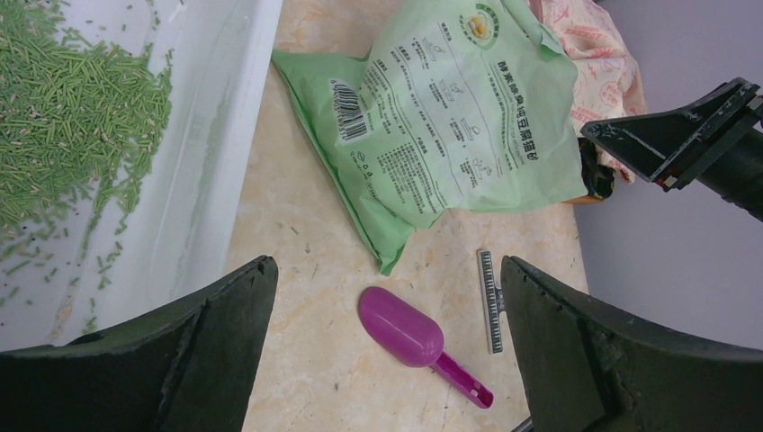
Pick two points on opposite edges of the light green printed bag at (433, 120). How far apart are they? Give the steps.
Actual span ≈ 27.4 cm
Edges: (326, 165), (572, 64)
Apparent span = sqrt((572 - 326)^2 + (165 - 64)^2) = 266 px
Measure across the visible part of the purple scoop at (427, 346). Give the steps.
Actual span ≈ 5.1 cm
Edges: (415, 366), (440, 328)
Apparent span = sqrt((440 - 415)^2 + (366 - 328)^2) = 45 px
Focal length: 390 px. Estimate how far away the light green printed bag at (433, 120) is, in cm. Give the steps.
Distance = focal length * actual span / apparent span = 390 * 27.4 / 266 = 40.2 cm
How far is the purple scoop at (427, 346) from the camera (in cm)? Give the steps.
Distance = focal length * actual span / apparent span = 390 * 5.1 / 45 = 44.2 cm
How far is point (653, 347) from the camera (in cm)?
6.5
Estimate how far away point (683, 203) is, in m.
0.708
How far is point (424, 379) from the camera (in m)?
0.474
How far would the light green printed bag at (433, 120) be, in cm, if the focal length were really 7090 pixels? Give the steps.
Distance = focal length * actual span / apparent span = 7090 * 27.4 / 266 = 730.3 cm
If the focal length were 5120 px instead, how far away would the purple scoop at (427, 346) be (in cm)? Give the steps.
Distance = focal length * actual span / apparent span = 5120 * 5.1 / 45 = 580.3 cm
